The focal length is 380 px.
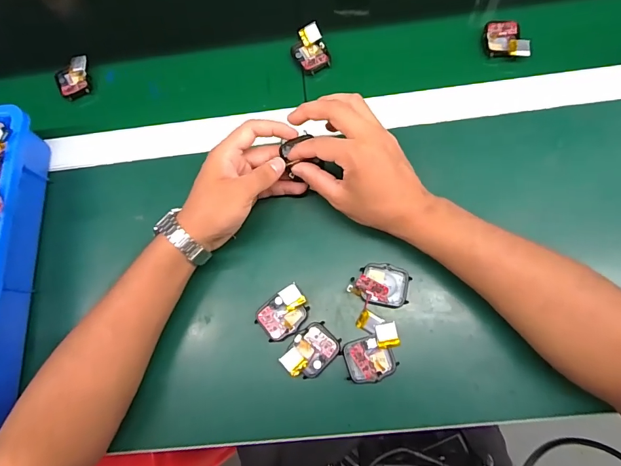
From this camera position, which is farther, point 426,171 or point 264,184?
point 426,171

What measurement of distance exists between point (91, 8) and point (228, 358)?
118.0 centimetres

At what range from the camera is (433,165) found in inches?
15.66

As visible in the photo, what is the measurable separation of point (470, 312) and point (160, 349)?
296 mm

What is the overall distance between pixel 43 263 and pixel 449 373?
0.427m

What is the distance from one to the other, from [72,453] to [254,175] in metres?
0.269

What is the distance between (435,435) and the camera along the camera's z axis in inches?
17.47

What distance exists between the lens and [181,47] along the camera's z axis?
122.2 centimetres

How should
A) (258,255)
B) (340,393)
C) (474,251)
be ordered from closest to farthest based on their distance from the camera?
(474,251) → (340,393) → (258,255)

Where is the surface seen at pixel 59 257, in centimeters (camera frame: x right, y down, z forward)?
(-26.5, 2.6, 40.5)

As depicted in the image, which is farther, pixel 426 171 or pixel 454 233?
pixel 426 171

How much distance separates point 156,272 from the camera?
1.105 ft

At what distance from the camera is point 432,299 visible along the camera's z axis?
37.0cm

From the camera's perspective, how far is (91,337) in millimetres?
326

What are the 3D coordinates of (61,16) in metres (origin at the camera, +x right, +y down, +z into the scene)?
(-0.691, -0.602, 1.068)

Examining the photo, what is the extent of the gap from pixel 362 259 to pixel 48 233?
33.7cm

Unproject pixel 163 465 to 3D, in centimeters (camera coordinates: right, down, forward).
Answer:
(-24.9, 39.4, 65.0)

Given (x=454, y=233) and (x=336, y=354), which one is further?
(x=336, y=354)

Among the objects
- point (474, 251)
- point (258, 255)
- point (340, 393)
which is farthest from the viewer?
point (258, 255)

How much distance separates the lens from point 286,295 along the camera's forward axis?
1.203 ft

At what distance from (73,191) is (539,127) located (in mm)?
500

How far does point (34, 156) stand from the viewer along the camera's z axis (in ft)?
1.328

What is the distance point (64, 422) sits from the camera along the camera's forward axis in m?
0.304
